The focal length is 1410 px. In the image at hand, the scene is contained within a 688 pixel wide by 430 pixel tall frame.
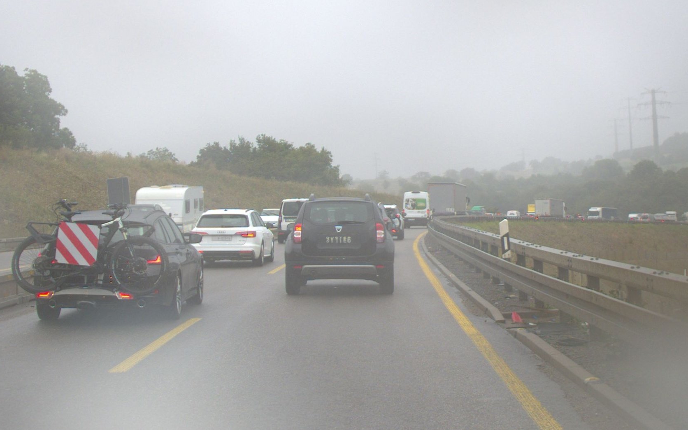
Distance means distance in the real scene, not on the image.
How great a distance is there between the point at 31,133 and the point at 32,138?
0.19ft

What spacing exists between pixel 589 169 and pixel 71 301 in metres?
7.69

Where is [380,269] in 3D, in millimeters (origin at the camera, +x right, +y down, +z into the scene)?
(577, 853, 22339)

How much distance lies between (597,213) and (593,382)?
8930 millimetres

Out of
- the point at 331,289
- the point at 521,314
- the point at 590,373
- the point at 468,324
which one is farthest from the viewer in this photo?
the point at 331,289

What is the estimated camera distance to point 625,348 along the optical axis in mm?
12990

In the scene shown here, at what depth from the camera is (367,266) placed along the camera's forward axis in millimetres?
22393

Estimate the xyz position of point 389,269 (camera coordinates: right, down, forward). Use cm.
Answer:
(72, 85, 2219)

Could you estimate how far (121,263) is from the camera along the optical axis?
54.9ft

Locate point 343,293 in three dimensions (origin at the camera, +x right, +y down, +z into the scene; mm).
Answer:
(-4, 1234, 22454)

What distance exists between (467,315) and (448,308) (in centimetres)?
84

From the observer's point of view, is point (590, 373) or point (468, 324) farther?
point (468, 324)

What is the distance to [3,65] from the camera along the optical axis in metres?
16.3

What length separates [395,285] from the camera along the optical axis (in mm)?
22416

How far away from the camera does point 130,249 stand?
54.2 ft

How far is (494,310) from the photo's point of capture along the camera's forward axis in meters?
19.8

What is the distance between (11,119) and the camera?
16232mm

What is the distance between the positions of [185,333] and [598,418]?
7.39 meters

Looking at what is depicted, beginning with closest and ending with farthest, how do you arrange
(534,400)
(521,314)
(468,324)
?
(534,400)
(468,324)
(521,314)

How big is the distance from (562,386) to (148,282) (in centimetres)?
648

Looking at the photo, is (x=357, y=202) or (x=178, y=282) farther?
(x=357, y=202)

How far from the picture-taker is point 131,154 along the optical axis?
16.5 m

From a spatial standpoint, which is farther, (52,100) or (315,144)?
(315,144)
